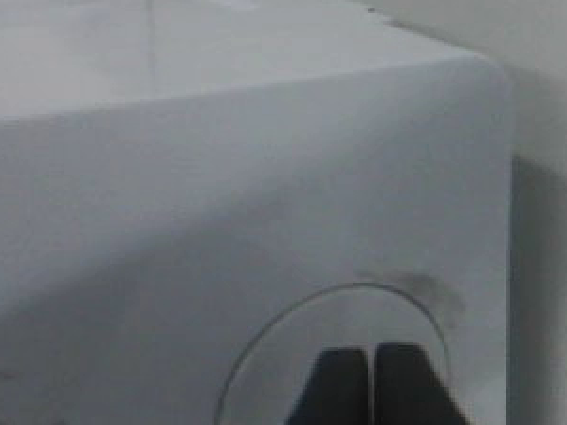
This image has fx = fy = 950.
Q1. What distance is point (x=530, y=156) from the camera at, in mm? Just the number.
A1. 152

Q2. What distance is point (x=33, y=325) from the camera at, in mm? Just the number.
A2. 106

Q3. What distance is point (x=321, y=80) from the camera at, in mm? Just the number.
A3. 113

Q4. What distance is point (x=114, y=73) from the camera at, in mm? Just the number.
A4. 119

